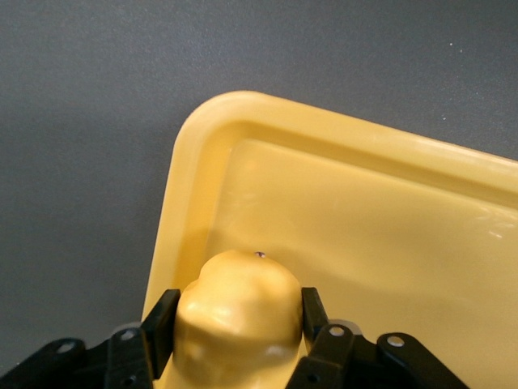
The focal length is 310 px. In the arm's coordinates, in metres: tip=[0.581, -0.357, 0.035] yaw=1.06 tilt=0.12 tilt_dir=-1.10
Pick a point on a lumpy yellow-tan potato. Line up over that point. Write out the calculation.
Lumpy yellow-tan potato: pixel (236, 320)
Spot straight below the gripper: (241, 316)
Gap right in the image ≈ 0.004 m
Gap up in the image ≈ 0.020 m
Image right, in the arm's axes = (cos(yaw), sin(yaw)) = (cos(1.06), sin(1.06)) = (0.489, 0.872)
Image up, in the arm's axes = (-sin(yaw), cos(yaw)) = (-0.872, 0.489)
Move = gap right × image right + gap up × image up = 0.004 × (0.489, 0.872) + 0.020 × (-0.872, 0.489) = (-0.015, 0.013) m
Goal = tip + move = (0.581, -0.357) + (-0.015, 0.013) = (0.566, -0.344) m
Distance to move = √((-0.015)² + 0.013²) = 0.01985 m
Lined up before the move (within 0.02 m)? 0.01985 < 0.02, so yes
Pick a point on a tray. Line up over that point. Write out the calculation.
Tray: pixel (364, 235)
Spot straight below the gripper: (241, 316)
Gap right in the image ≈ 0.071 m
Gap up in the image ≈ 0.033 m
Image right, in the arm's axes = (cos(yaw), sin(yaw)) = (cos(1.06), sin(1.06)) = (0.489, 0.872)
Image up, in the arm's axes = (-sin(yaw), cos(yaw)) = (-0.872, 0.489)
Move = gap right × image right + gap up × image up = 0.071 × (0.489, 0.872) + 0.033 × (-0.872, 0.489) = (0.006, 0.078) m
Goal = tip + move = (0.581, -0.357) + (0.006, 0.078) = (0.587, -0.279) m
Distance to move = √(0.006² + 0.078²) = 0.078 m
Lined up before the move (within 0.02 m)? 0.078 ≥ 0.02, so no
